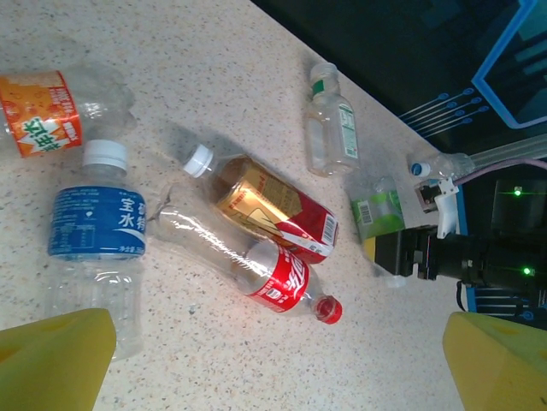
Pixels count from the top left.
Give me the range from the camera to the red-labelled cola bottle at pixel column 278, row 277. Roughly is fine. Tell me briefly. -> Its depth is about 31 centimetres.
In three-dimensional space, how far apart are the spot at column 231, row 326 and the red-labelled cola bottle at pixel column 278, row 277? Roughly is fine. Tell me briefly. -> It comes to 8 centimetres.
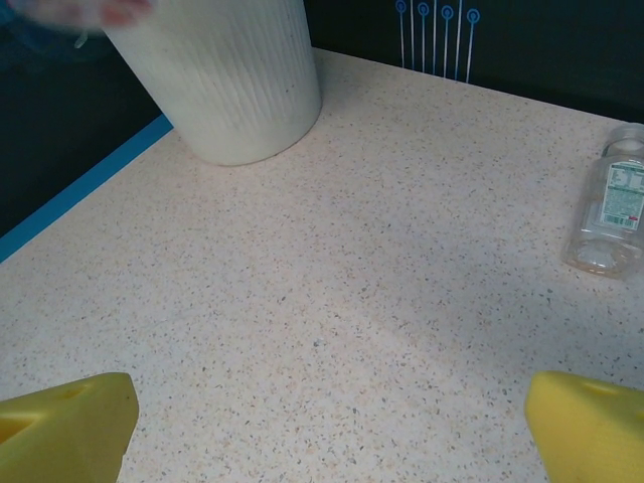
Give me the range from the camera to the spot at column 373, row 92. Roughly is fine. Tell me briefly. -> Its depth is about 59 centimetres.
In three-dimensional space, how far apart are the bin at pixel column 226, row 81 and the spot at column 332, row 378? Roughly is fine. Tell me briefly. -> It comes to 34 centimetres.
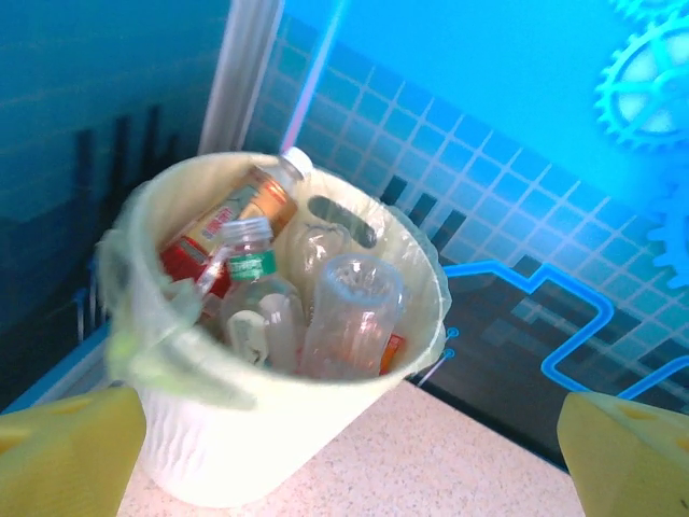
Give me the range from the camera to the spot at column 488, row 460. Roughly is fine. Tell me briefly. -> Its depth is about 64 centimetres.
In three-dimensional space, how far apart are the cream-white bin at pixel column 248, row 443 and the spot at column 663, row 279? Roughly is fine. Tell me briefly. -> It comes to 50 centimetres.
